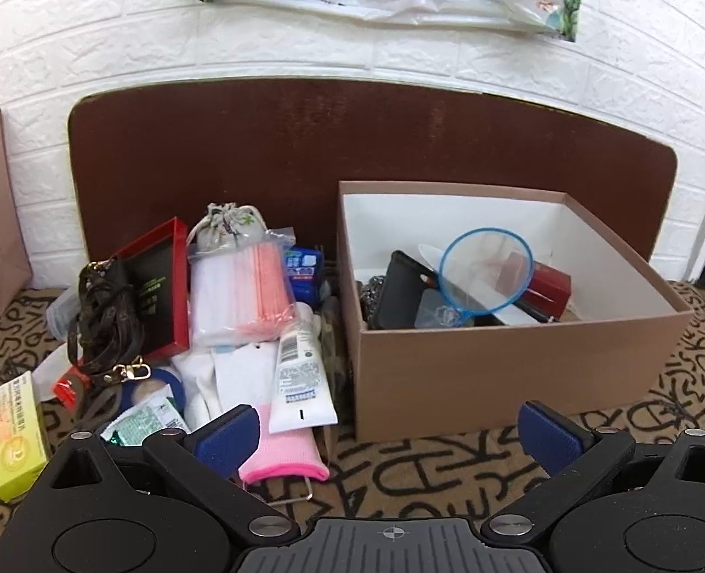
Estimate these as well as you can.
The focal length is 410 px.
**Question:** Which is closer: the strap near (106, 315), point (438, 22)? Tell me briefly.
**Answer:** The strap near (106, 315), it seems.

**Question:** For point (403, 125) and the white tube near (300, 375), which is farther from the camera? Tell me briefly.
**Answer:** That's point (403, 125).

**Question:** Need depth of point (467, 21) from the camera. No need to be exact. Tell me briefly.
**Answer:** That's 38 centimeters.

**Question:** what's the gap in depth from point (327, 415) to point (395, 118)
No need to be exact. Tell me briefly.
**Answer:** 18 centimeters, approximately.

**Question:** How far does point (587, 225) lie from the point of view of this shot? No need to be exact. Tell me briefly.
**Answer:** It's about 43 centimeters away.

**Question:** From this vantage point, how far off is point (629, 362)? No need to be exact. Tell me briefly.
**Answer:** Roughly 29 centimeters.

